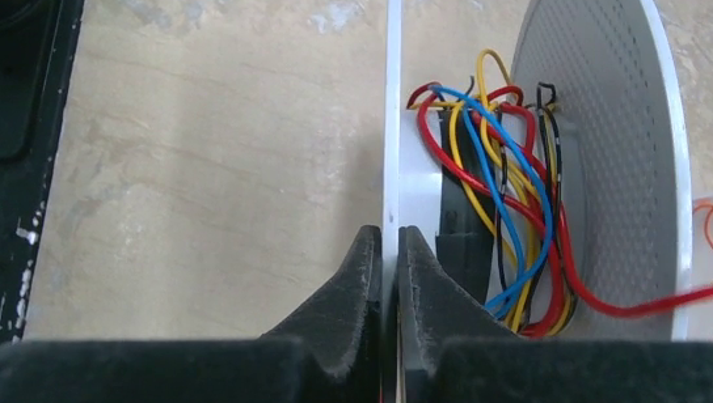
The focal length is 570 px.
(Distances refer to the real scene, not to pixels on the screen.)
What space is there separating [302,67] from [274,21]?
34 millimetres

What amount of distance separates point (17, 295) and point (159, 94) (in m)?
0.13

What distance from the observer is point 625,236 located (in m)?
0.15

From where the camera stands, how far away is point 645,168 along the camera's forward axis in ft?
0.47

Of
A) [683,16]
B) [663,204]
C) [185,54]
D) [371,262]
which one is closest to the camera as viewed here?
[371,262]

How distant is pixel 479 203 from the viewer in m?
0.20

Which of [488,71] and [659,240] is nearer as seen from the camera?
[659,240]

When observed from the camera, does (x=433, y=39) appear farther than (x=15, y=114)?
Yes

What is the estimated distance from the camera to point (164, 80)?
0.33 meters

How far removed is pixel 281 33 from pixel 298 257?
0.14 meters

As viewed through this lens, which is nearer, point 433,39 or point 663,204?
point 663,204

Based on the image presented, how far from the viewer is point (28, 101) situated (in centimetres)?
31.3

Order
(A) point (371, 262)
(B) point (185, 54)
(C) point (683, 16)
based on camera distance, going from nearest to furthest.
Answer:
1. (A) point (371, 262)
2. (B) point (185, 54)
3. (C) point (683, 16)

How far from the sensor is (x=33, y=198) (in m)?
0.31

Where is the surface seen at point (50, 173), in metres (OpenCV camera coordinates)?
(-0.163, -0.015, 0.313)

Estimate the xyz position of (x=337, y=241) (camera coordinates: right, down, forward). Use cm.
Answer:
(-1.0, 2.2, 31.6)

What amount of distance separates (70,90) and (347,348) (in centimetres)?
30.9

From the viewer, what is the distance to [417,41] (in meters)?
0.35

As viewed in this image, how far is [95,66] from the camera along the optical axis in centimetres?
33.1

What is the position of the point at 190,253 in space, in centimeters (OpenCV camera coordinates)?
(-8.7, 2.7, 31.0)

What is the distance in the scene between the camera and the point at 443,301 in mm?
92

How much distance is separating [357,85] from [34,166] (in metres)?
0.18

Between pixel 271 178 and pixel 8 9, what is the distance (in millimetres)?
164
